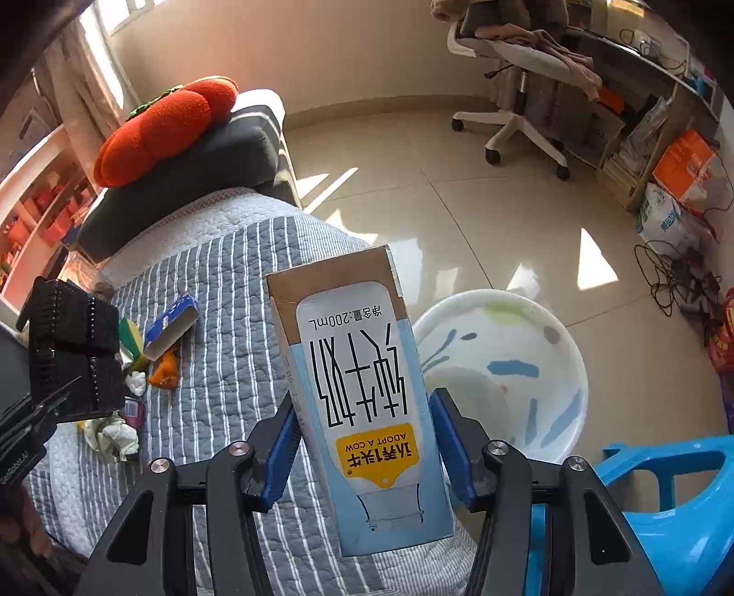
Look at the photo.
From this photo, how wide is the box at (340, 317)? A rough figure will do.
2 in

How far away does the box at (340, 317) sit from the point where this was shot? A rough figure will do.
4 in

